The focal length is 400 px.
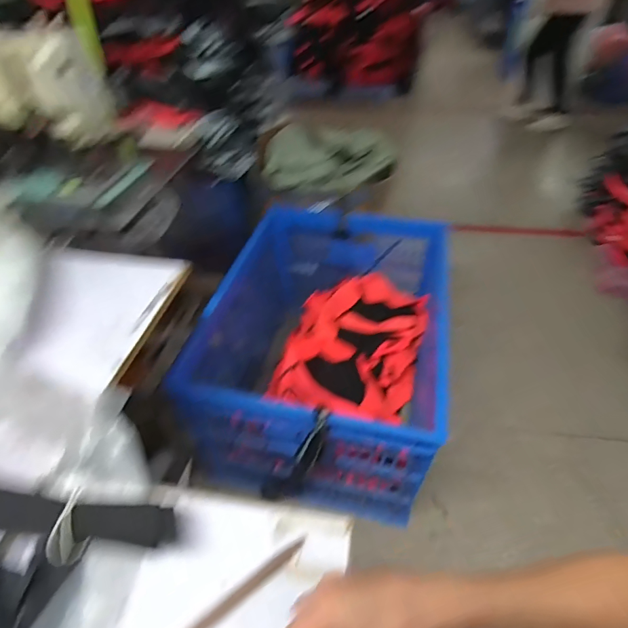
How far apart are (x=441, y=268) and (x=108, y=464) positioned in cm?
100.5

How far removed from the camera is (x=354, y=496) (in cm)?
107.3

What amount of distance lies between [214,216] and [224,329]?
1.671 feet

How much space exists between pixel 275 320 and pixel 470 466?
0.81 meters

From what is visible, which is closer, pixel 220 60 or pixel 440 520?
pixel 440 520

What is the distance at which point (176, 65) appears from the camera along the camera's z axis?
4.319 ft

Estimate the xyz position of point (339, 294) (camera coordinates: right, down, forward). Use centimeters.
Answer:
(9.0, -6.9, 142.1)

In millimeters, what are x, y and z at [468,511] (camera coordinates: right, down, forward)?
(442, 564, 1142)

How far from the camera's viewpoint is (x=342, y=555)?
41.0 centimetres

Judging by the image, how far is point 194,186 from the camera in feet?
4.67

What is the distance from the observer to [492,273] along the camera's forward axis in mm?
2321

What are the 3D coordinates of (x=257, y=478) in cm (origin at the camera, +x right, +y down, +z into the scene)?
(-15.8, 45.9, 111.7)

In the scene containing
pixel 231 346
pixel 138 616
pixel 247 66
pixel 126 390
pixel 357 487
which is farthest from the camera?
pixel 247 66

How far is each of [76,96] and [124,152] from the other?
2.348ft

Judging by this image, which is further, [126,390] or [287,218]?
[287,218]

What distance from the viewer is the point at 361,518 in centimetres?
112.1

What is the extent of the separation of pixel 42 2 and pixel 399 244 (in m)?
1.33

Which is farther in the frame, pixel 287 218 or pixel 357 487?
pixel 287 218

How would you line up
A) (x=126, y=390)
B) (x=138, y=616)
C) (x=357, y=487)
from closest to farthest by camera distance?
1. (x=138, y=616)
2. (x=126, y=390)
3. (x=357, y=487)

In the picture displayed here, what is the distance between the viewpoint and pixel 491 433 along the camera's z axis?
1268mm

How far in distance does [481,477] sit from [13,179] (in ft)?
4.62

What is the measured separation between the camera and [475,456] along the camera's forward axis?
123.0cm

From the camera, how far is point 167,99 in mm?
1379
